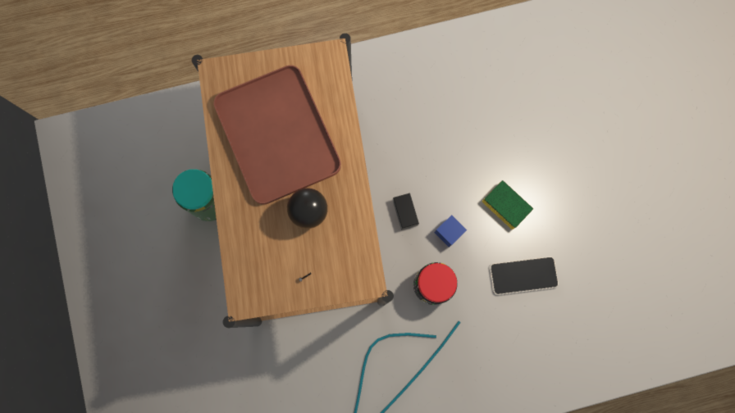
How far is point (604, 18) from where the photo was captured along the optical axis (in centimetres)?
149.4

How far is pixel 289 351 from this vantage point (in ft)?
4.437

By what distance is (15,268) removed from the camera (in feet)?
3.901

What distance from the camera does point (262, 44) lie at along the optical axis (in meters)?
2.153

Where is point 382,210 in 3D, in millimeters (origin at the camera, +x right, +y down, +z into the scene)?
(33, 8, 1408)

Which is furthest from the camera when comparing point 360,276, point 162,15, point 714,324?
point 162,15

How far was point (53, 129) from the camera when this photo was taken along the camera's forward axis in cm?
143.3

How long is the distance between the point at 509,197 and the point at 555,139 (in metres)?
0.186

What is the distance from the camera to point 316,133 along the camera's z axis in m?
1.127

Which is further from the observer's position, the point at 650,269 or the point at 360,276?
the point at 650,269

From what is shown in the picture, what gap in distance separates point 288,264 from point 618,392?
77.0 centimetres

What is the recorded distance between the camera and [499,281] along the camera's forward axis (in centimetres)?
137.5

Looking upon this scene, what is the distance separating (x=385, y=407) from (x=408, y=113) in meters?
0.644

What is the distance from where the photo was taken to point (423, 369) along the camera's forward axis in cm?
134.3

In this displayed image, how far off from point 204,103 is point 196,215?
0.898 feet

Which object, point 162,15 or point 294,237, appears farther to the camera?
point 162,15

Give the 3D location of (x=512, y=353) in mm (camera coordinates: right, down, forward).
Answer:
(308, 313, 1356)
